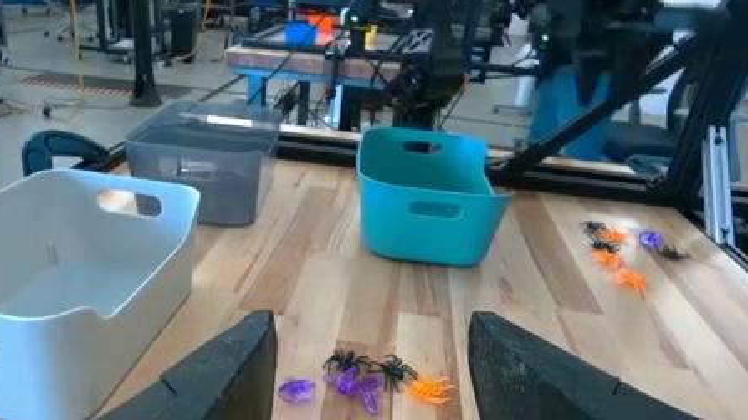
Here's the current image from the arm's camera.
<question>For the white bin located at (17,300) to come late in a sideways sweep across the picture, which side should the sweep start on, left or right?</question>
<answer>right</answer>
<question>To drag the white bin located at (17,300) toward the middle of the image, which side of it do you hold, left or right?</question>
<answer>right</answer>
